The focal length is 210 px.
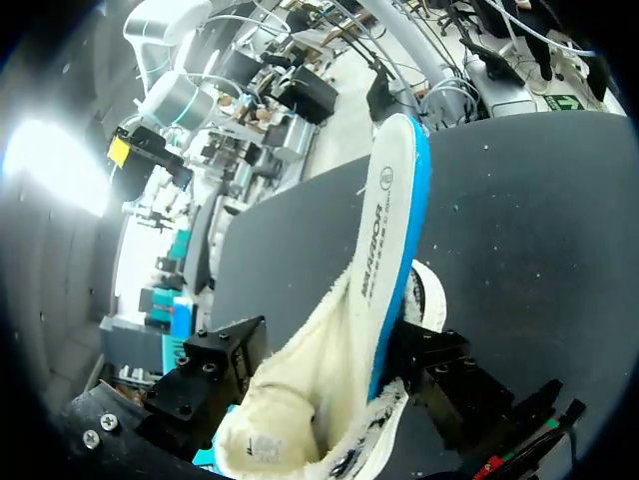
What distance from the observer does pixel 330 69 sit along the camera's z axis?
225.0 cm

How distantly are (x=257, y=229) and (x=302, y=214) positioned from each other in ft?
0.542

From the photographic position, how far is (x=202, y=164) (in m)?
2.936

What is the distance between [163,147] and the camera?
0.715 ft

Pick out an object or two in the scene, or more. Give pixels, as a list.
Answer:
- insole (387, 234)

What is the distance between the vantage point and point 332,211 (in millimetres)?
256

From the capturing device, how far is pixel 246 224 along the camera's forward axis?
49.8 centimetres

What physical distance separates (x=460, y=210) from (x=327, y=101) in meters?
2.161

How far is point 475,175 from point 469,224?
43mm

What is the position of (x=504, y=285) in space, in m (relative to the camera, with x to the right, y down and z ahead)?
(0.121, 0.027, 0.102)

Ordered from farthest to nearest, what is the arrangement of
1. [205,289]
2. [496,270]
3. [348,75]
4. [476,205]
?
[348,75], [205,289], [476,205], [496,270]

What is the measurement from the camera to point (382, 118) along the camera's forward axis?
81.7cm

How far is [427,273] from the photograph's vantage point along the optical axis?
13.5 cm

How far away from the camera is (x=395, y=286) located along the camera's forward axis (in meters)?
0.075

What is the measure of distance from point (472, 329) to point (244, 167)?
3.315m

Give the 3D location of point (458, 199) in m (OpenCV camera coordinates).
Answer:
(0.107, -0.037, 0.142)

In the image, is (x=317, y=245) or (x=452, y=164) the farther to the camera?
(x=317, y=245)

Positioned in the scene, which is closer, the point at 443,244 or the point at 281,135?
the point at 443,244
